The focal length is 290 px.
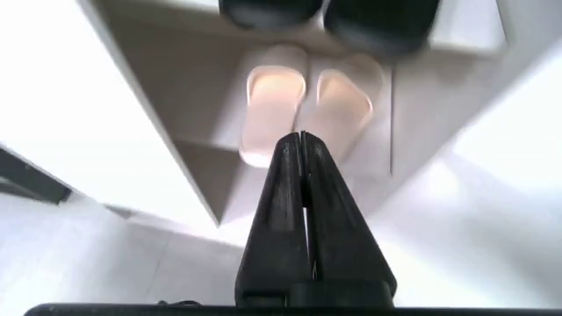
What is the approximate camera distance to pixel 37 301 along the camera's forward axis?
0.701 meters

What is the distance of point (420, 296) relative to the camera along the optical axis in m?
0.694

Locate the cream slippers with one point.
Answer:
[273, 112]

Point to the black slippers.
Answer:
(334,13)

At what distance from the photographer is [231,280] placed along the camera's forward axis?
0.694 m

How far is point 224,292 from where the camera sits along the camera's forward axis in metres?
0.683

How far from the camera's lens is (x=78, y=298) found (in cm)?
69.7

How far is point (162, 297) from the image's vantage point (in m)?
0.695

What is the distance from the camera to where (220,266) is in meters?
0.703
